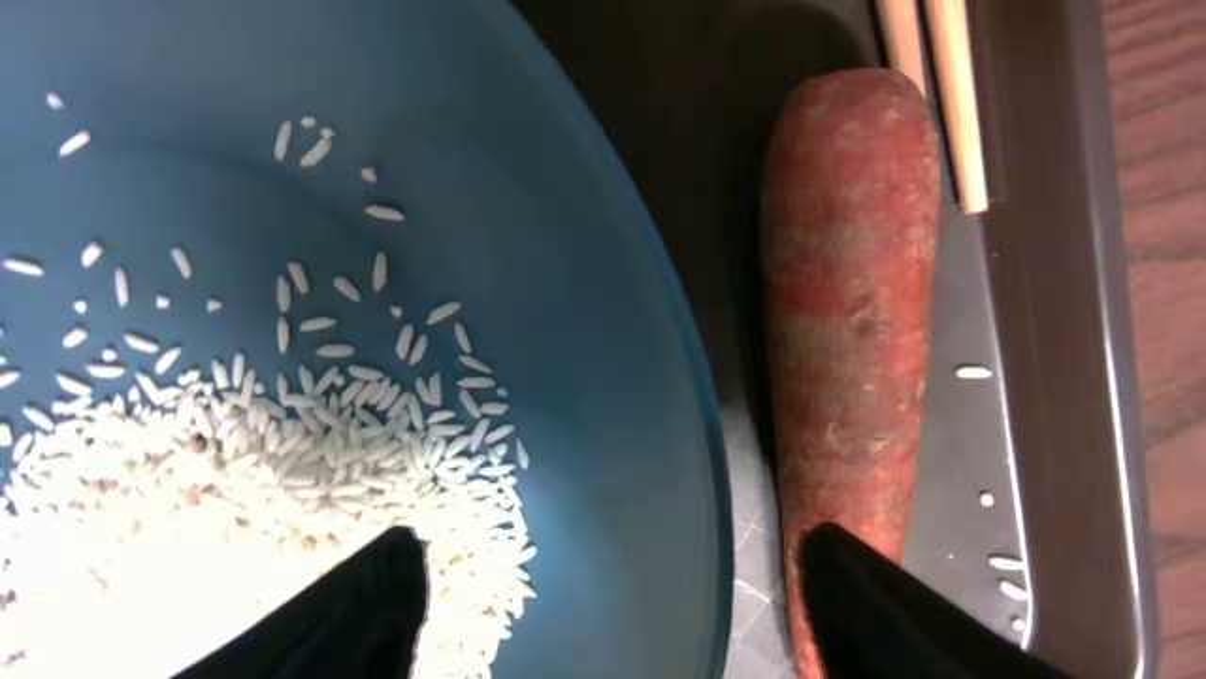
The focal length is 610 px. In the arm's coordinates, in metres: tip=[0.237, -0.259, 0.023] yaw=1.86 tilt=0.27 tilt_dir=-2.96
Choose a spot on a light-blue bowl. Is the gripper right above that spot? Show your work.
Light-blue bowl: at (434, 82)
Where the gripper would land: (599, 504)
Error right in the image ≈ -0.027 m
Error up in the image ≈ 0.074 m
Image right, in the arm's axes = (cos(yaw), sin(yaw)) = (cos(1.86), sin(1.86)) = (-0.285, 0.958)
Image up, in the arm's axes = (-sin(yaw), cos(yaw)) = (-0.958, -0.285)
Move = error right × image right + error up × image up = -0.027 × (-0.285, 0.958) + 0.074 × (-0.958, -0.285) = (-0.063, -0.047) m
Goal = tip + move = (0.237, -0.259) + (-0.063, -0.047) = (0.174, -0.306) m
Distance to move = √((-0.063)² + (-0.047)²) = 0.079 m
Lined up (within 0.02 m)? 0.079 ≥ 0.02, so no
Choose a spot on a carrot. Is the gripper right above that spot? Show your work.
Carrot: at (852, 191)
Where the gripper would land: (599, 504)
Error right in the image ≈ 0.036 m
Error up in the image ≈ 0.056 m
Image right, in the arm's axes = (cos(yaw), sin(yaw)) = (cos(1.86), sin(1.86)) = (-0.285, 0.958)
Image up, in the arm's axes = (-sin(yaw), cos(yaw)) = (-0.958, -0.285)
Move = error right × image right + error up × image up = 0.036 × (-0.285, 0.958) + 0.056 × (-0.958, -0.285) = (-0.064, 0.019) m
Goal = tip + move = (0.237, -0.259) + (-0.064, 0.019) = (0.173, -0.240) m
Distance to move = √((-0.064)² + 0.019²) = 0.067 m
Lined up (within 0.02 m)? 0.067 ≥ 0.02, so no
